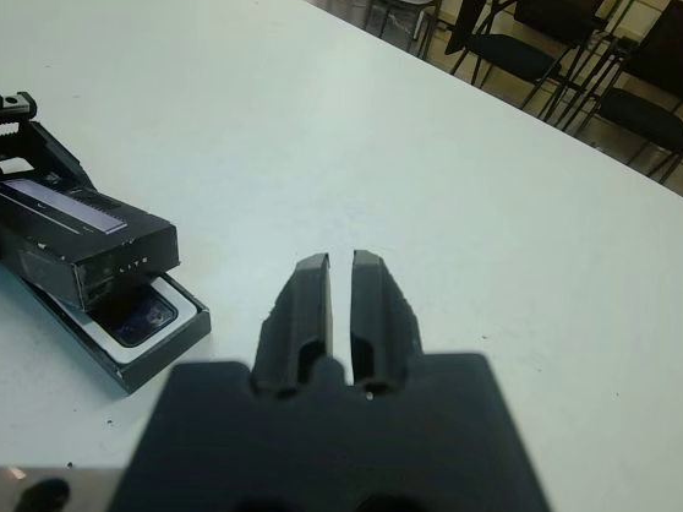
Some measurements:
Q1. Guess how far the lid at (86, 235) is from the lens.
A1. 6.4 in

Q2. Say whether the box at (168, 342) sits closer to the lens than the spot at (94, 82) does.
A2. yes

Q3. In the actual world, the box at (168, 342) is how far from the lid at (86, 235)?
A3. 2.4 in

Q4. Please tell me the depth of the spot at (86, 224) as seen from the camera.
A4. 6.7 in

